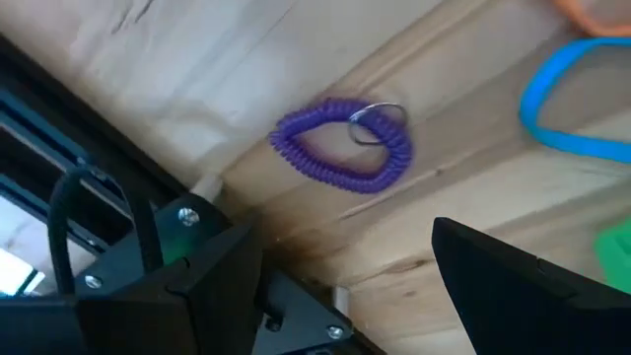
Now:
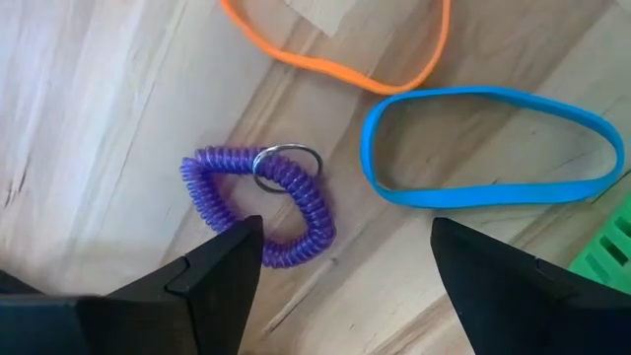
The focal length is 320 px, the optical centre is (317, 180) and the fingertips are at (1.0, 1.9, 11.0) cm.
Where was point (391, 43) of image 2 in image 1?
out of view
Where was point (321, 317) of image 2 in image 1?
[398, 215]
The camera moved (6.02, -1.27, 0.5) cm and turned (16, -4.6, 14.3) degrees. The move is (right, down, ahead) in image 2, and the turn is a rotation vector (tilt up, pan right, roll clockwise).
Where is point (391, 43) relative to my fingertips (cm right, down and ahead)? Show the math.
Match in image 1: out of view, so can't triangulate
Estimated depth ≈ 9.4 cm
Right of the camera = (x - centre x) × depth / focal length = (391 - 317) × 9.4 / 320 = 2.2 cm
Down from the camera = (y - centre y) × depth / focal length = (43 - 180) × 9.4 / 320 = -4.0 cm
From the fingertips = (right, down, depth) - fingertips = (2.2, -4.0, 9.4) - (1.0, 1.9, 11.0) = (1.2, -5.9, -1.6) cm
Would the fingertips close on that exact spot? no
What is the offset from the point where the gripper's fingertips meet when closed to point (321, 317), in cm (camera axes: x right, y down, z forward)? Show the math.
Match in image 1: (398, 215)
Lens distortion: small
With the camera's turn undone = (398, 215) rotated by (-16, 4.6, -14.3) degrees = (451, 285)
Shift in x = 451 - 321 = 130 px
Pixels from centre = 451 - 317 = 134 px
Depth = (focal length × move right - pixels from centre × move ahead) / shift = (320 × 6.02 - 134 × 0.5) / 130 = (1926.4 - 67) / 130 = 1859.4 / 130 = 14.3 cm
Right of the camera = (x - centre x) × depth / focal length = (321 - 317) × 14.3 / 320 = 0.2 cm
Down from the camera = (y - centre y) × depth / focal length = (317 - 180) × 14.3 / 320 = 6.1 cm
From the fingertips = (right, down, depth) - fingertips = (0.2, 6.1, 14.3) - (1.0, 1.9, 11.0) = (-0.8, 4.2, 3.3) cm
Would the fingertips close on that exact spot? no
